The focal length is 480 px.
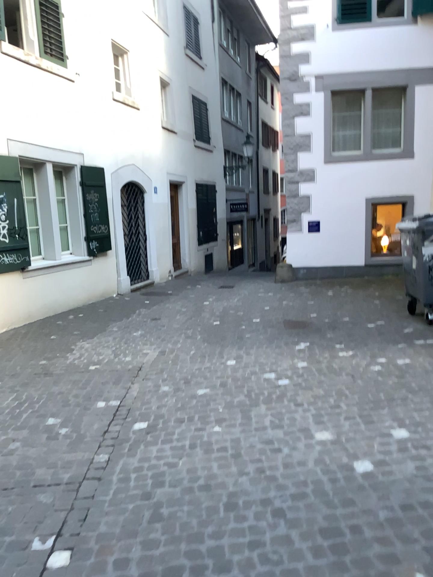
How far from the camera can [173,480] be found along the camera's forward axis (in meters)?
2.70

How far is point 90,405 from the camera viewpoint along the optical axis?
3.99m

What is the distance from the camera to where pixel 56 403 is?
4.07m

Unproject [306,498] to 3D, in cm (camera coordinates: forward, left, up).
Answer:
(236, -45, -107)

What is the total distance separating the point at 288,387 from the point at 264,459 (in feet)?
3.94

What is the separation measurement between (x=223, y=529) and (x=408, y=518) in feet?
2.72

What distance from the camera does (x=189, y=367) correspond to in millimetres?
4824

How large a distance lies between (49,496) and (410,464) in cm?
197

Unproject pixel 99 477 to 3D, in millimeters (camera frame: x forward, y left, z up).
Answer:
(2811, 684, -1151)

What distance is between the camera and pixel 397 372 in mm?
3988

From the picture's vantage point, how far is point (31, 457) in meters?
3.12

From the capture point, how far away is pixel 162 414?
3676 millimetres

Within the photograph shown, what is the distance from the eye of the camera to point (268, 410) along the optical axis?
352 cm

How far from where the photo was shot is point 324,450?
2.82m

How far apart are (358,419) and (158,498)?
1.44m

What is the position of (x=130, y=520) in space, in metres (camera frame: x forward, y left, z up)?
(2.35, 0.42, -1.17)
